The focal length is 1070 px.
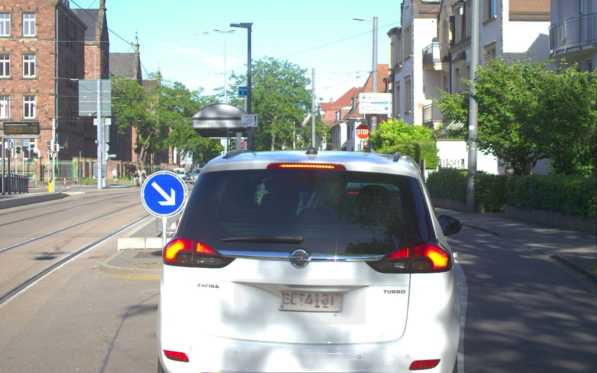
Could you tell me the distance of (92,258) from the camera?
705 inches

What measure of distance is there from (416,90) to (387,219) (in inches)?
2564

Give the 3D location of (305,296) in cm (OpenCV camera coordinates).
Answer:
(5, 62, 586)

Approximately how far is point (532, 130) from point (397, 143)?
22.4 metres

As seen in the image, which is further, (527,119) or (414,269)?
(527,119)

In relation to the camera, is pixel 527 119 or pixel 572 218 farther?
pixel 527 119

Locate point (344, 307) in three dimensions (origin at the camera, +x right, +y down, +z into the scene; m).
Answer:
(0.26, 0.68, 5.86)

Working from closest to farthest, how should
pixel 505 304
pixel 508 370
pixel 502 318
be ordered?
pixel 508 370, pixel 502 318, pixel 505 304

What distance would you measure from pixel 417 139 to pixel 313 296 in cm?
5143

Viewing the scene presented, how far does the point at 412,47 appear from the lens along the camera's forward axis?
233 ft

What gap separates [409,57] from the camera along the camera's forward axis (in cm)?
7400

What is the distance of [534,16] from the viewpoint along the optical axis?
162 ft

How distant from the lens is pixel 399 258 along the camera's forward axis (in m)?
5.78

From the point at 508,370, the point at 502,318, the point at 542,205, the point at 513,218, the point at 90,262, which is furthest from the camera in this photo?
the point at 513,218

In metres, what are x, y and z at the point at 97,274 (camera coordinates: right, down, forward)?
(-2.81, 1.29, 15.03)

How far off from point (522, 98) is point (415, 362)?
25212 mm

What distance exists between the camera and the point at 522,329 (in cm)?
1060

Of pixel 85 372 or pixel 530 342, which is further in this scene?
pixel 530 342

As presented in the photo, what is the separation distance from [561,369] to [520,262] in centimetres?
965

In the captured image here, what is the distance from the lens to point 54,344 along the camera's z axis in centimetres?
923

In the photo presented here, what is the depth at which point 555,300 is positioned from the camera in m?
13.0

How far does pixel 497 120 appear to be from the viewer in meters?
34.8

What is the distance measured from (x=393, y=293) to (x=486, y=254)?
1391 centimetres
